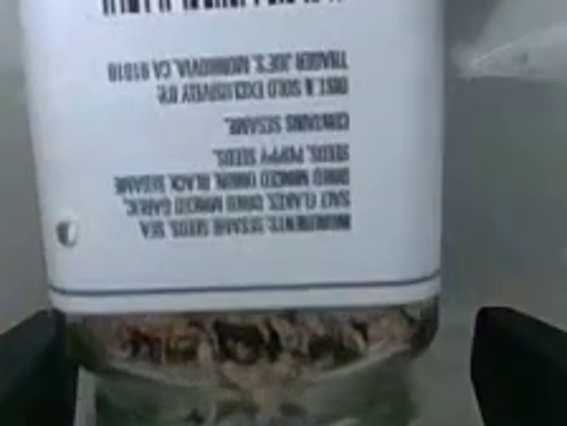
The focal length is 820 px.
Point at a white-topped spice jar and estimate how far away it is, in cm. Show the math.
Position in the image: (239, 29)
Opposite edges: (36, 162), (441, 162)
Size in pixels = 441 - 36 = 405 px
Real size ~ 4.3 cm
Depth = focal length * real size / size in pixels = 820 * 4.3 / 405 = 8.7 cm
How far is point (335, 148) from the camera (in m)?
0.08
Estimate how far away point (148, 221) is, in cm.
8.8
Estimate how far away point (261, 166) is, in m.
0.09
